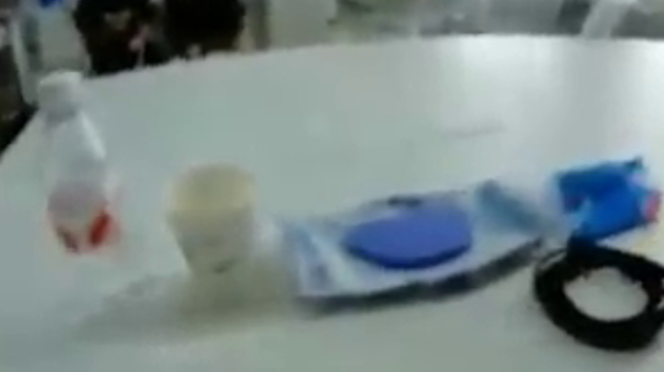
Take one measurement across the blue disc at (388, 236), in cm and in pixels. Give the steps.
Physical span: about 10.3 cm
Edge pixels: (344, 236), (470, 236)
Apparent span = 470 - 344 = 126 px
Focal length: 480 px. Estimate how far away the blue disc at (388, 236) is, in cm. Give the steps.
Distance = focal length * physical span / apparent span = 480 * 10.3 / 126 = 39.2 cm
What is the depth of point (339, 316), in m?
0.322
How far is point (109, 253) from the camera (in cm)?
27.7
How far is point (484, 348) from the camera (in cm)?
30.0
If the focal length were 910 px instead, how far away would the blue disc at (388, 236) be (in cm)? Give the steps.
Distance = focal length * physical span / apparent span = 910 * 10.3 / 126 = 74.4 cm
